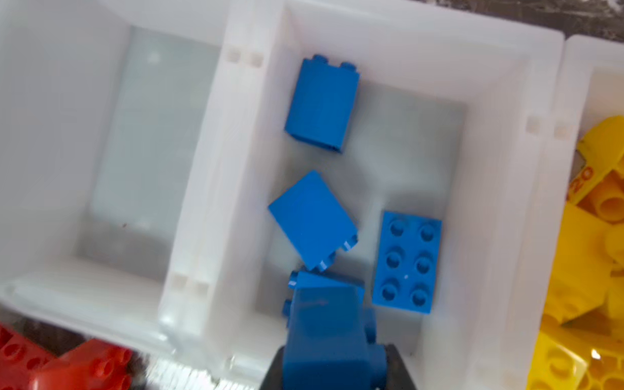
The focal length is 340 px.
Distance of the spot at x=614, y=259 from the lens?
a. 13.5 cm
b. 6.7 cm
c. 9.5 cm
a
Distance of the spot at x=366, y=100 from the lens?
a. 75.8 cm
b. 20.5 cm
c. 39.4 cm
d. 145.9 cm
b
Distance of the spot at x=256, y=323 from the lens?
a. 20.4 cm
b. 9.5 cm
a
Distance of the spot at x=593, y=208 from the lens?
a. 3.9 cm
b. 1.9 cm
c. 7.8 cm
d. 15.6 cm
d
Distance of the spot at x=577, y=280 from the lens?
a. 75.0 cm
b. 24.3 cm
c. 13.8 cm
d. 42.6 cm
c
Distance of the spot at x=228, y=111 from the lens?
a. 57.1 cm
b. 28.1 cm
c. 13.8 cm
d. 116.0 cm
c
